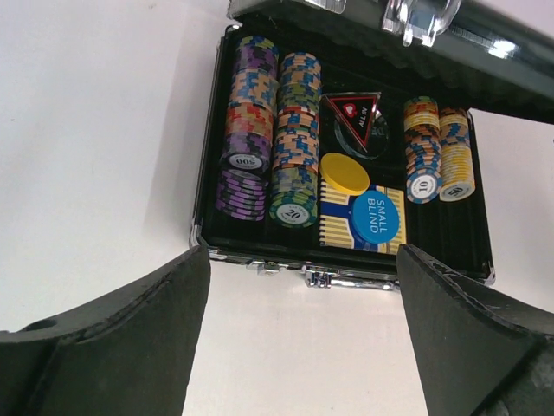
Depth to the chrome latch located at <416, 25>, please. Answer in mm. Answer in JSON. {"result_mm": 173}
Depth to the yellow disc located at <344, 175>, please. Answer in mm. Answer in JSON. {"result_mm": 335}
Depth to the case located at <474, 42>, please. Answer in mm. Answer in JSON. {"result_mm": 190}
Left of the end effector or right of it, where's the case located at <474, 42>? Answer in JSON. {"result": "right"}
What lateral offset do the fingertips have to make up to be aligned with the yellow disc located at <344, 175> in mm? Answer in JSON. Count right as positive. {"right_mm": 36}
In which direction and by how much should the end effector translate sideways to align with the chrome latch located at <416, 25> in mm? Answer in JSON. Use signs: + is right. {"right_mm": 53}
